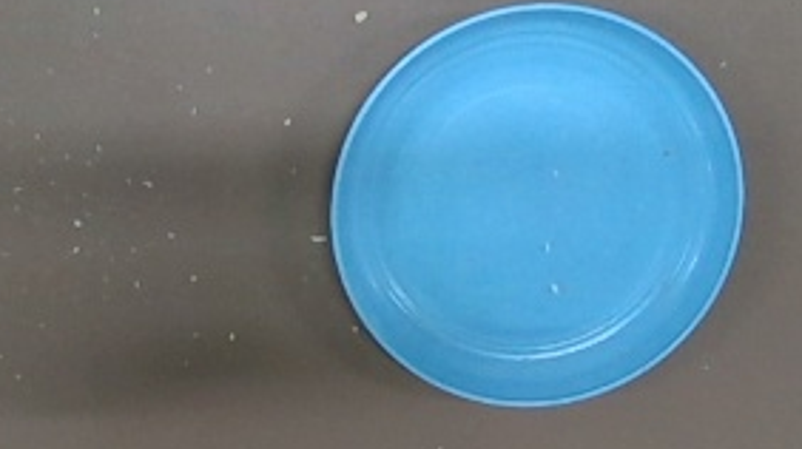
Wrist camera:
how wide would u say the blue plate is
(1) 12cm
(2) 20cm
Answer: 2
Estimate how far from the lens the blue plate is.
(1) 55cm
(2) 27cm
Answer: 1
